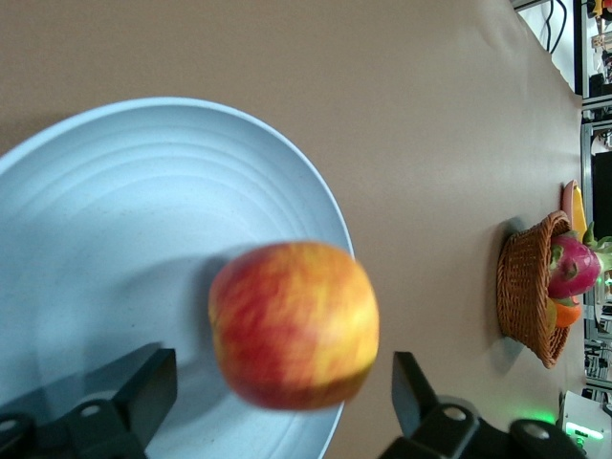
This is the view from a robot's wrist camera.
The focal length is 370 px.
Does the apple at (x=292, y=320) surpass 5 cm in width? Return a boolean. True
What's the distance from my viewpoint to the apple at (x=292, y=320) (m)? Around 0.133 m.
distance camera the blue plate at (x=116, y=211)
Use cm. Around 14.5 cm.
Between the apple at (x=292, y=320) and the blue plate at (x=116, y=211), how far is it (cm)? Around 8.1 cm.
